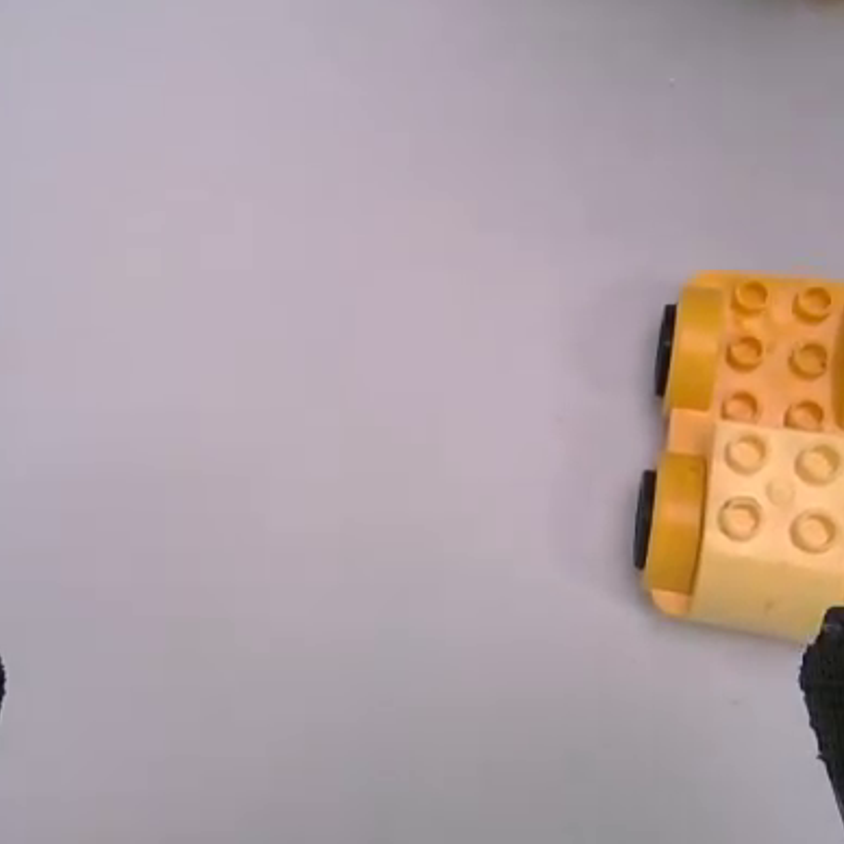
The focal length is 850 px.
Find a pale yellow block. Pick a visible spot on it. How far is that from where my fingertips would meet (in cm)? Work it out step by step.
Where the fingertips would meet: at (397, 656), depth ~ 9.5 cm
Pale yellow block: at (777, 507), depth ~ 19.8 cm
Forward = object depth - fingertip depth = 19.8 - 9.5 = 10.3 cm
Right of the fingertips ~ 8.9 cm
Down from the fingertips ~ 0.3 cm
Distance = sqrt(forward**2 + right**2 + down**2) = sqrt(10.3**2 + 8.9**2 + 0.3**2) = 13.6 cm
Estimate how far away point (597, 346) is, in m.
0.26
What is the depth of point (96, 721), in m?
0.26
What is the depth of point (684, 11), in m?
0.29
